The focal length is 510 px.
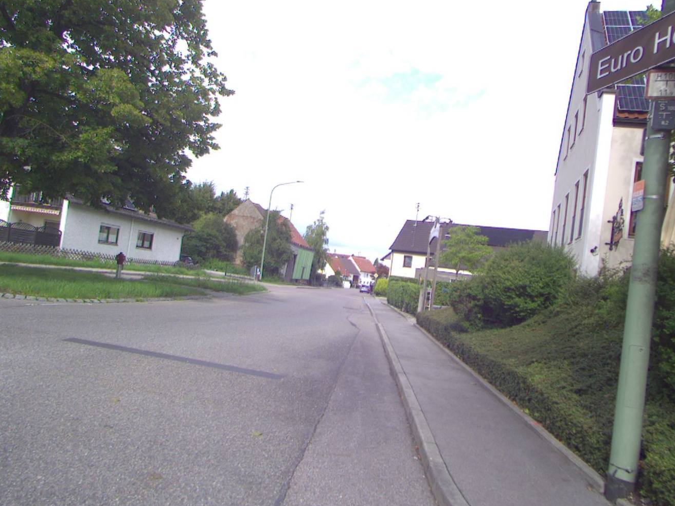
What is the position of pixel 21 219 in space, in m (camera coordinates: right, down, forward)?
(-20.60, -2.11, 33.97)

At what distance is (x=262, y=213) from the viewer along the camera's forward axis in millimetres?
60546

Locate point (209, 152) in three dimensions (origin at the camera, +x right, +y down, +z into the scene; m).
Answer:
(-3.72, -2.79, 14.98)

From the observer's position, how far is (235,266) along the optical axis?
54285 mm

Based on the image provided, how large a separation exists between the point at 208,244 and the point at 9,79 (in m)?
42.8

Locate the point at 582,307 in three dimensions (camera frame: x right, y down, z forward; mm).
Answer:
(3445, 740, 7006)

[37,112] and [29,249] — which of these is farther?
[29,249]

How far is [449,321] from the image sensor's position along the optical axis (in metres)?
10.9

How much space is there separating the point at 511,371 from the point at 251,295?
16586 millimetres

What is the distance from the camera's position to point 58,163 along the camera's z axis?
1142cm

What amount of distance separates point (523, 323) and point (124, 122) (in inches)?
389

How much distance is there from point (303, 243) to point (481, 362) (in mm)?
66759

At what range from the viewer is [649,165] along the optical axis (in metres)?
3.49

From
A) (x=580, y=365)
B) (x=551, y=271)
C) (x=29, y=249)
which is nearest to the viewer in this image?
(x=580, y=365)

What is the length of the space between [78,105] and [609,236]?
15644 mm

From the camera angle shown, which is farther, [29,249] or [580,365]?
[29,249]

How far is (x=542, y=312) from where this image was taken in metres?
8.01

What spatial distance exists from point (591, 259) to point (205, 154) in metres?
12.5

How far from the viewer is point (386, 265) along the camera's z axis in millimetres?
68056

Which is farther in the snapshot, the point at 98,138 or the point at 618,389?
the point at 98,138

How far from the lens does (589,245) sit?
16.3 meters

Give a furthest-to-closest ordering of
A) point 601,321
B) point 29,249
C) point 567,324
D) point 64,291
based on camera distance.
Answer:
point 29,249 > point 64,291 > point 567,324 > point 601,321

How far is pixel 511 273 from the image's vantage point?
8.15m
